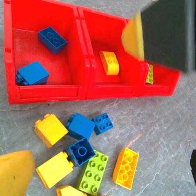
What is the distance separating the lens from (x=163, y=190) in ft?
1.037

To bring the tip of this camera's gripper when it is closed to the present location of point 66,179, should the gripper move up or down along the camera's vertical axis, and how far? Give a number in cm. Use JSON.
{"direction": "down", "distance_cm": 9.4}

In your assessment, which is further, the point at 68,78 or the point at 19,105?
the point at 68,78

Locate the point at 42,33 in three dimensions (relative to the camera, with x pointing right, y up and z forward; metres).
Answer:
(-0.110, 0.129, 0.327)

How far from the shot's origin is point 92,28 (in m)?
0.365

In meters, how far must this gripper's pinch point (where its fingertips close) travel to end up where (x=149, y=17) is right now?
0.097

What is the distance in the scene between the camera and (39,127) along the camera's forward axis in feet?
0.795

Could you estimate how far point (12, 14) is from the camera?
0.973 feet

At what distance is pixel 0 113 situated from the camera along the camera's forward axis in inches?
10.13

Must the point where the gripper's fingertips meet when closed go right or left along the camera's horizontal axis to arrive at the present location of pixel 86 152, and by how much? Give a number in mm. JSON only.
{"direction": "left", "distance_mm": 25}

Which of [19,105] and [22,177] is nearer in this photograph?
[22,177]

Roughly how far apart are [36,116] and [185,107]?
0.401 meters

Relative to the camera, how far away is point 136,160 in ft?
0.963

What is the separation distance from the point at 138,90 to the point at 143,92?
1.8 cm

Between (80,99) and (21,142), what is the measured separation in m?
0.115

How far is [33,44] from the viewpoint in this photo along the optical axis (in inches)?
12.97

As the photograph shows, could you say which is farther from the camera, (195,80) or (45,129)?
(195,80)

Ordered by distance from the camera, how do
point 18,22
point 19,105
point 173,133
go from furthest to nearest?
1. point 173,133
2. point 18,22
3. point 19,105

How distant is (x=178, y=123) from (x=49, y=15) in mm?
396

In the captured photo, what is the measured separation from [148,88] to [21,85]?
0.251 m

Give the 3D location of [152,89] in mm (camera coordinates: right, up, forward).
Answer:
(127, 20, 362)

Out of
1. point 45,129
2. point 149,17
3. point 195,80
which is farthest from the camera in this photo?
point 195,80

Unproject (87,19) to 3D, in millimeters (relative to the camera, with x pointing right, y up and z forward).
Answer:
(-22, 165, 338)

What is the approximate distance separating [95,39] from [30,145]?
0.924 feet

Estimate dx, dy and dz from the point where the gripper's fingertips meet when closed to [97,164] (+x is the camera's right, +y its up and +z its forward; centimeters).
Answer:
(-0.8, -7.5, 17.4)

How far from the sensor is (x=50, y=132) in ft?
0.804

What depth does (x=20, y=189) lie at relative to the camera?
0.287ft
